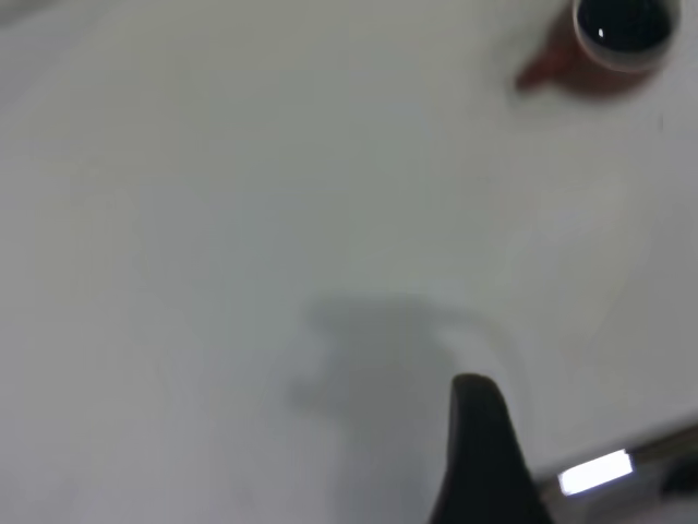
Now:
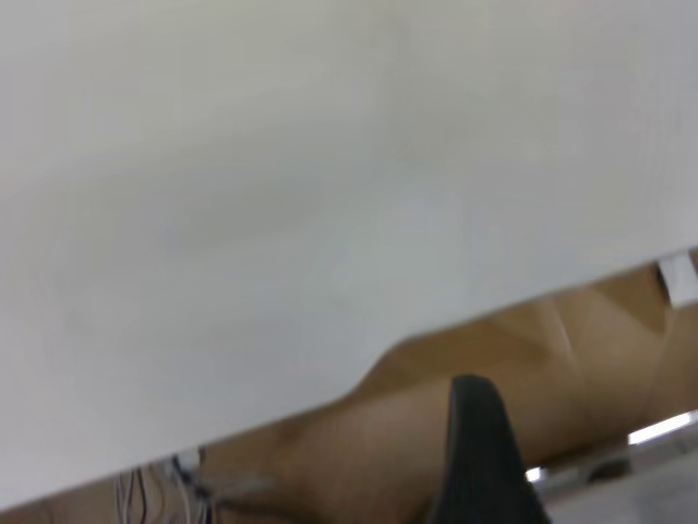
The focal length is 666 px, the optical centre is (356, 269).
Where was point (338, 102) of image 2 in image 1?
[427, 290]
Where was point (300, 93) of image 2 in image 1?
[393, 286]
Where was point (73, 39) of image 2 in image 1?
[202, 262]
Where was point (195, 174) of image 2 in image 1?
[317, 367]
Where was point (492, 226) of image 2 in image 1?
[572, 389]
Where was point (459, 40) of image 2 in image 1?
[528, 221]
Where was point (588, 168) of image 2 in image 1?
[655, 329]
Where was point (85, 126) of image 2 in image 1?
[224, 336]
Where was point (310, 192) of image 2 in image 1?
[412, 373]
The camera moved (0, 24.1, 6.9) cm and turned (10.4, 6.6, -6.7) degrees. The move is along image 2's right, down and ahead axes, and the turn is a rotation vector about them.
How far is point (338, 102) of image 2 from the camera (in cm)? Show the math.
Match in image 1: (427, 290)
Lens distortion: small
With the camera's turn undone = (427, 290) rotated by (-10.4, -6.6, 6.7) degrees = (341, 416)
Parallax in y = 416 - 102 = 314 px
Pixels from centre = 416 - 269 = 147 px
Depth = (focal length * move down - pixels from centre * move ahead) / parallax = (666 * 24.1 - 147 * 6.9) / 314 = (16050.6 - 1014.3) / 314 = 15036.3 / 314 = 47.9 cm
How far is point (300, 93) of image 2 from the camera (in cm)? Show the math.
Match in image 1: (393, 286)
Lens distortion: small
With the camera's turn undone = (393, 286) rotated by (-10.4, -6.6, 6.7) degrees = (307, 409)
Parallax in y = 409 - 93 = 316 px
Pixels from centre = 409 - 269 = 140 px
Depth = (focal length * move down - pixels from centre * move ahead) / parallax = (666 * 24.1 - 140 * 6.9) / 316 = (16050.6 - 966) / 316 = 15084.6 / 316 = 47.7 cm
